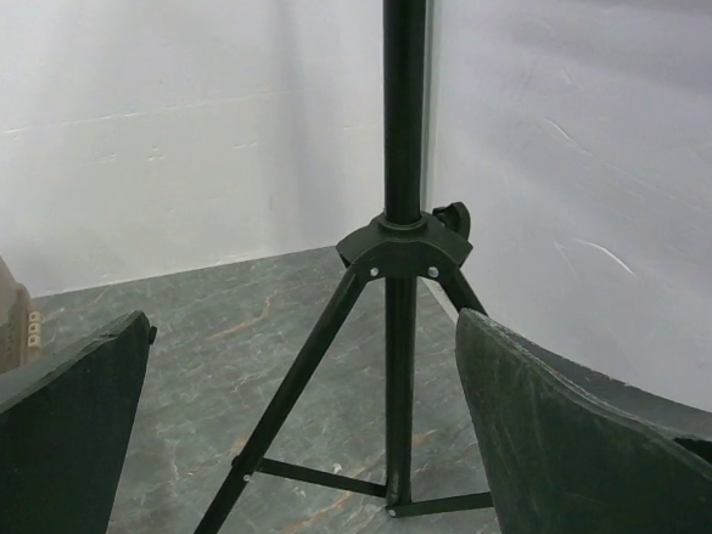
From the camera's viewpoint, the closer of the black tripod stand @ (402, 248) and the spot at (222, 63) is the black tripod stand @ (402, 248).
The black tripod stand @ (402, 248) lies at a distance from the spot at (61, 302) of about 0.599m.
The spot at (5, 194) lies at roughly 0.628m from the camera.
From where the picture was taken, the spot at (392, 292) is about 0.296m away.
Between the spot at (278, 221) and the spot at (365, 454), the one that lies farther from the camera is the spot at (278, 221).
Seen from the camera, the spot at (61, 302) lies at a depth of 0.687m.
